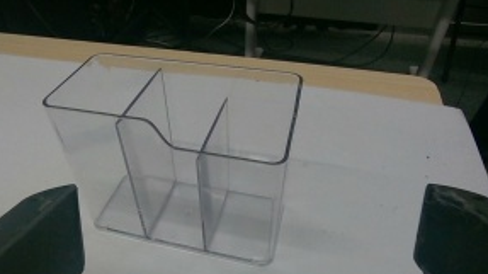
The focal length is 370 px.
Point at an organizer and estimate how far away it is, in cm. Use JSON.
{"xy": [175, 128], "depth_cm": 25.2}
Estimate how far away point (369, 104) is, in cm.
35.9
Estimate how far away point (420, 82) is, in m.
0.43
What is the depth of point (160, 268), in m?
0.24
